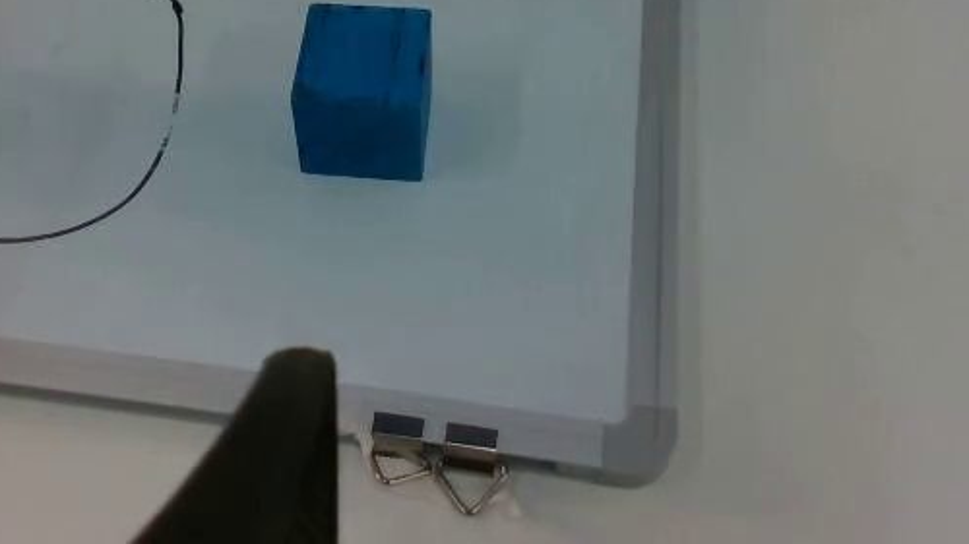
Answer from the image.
the blue cube at [361, 90] to the metal binder clip at [400, 432] dist (cm) ... 12
the blue cube at [361, 90] breadth (cm) ... 5
